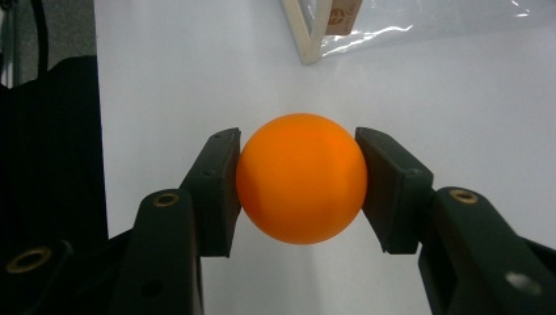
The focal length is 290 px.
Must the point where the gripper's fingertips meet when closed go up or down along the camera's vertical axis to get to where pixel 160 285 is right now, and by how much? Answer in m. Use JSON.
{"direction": "down", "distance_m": 0.016}

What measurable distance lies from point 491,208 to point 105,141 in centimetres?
23.9

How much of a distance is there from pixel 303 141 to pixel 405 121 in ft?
0.448

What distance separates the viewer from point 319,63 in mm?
212

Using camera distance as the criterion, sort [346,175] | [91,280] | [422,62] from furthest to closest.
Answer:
[422,62], [346,175], [91,280]

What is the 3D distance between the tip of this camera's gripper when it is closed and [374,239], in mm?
103

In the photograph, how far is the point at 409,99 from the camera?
201 mm

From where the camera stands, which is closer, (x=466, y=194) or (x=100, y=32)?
(x=466, y=194)

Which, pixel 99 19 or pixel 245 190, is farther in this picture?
pixel 99 19

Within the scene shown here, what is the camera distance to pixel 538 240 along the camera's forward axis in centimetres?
17.7

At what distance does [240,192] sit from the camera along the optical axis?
0.094 meters

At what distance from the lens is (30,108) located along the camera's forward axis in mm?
335

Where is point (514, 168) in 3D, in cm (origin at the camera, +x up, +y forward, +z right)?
(-0.7, 18.6, 15.6)

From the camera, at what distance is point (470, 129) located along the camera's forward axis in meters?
0.193

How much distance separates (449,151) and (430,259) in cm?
14.5

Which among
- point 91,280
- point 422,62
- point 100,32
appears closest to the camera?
point 91,280

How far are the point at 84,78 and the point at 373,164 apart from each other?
1.303ft

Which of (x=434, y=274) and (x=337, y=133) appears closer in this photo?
(x=434, y=274)

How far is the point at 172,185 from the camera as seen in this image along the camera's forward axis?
206 mm

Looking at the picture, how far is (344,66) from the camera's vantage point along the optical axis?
0.210 metres

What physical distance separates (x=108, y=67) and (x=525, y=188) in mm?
315

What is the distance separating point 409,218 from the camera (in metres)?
0.080

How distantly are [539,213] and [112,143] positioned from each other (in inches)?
11.75

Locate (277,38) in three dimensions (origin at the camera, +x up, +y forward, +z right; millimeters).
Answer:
(91, 219, 0)

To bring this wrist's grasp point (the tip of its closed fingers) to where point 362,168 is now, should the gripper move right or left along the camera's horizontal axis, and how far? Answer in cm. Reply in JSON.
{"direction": "right", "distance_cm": 1.9}

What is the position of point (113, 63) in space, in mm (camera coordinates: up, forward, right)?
(76, 230, -133)

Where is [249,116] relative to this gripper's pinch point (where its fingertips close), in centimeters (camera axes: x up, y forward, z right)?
(3.7, 9.8, -2.9)
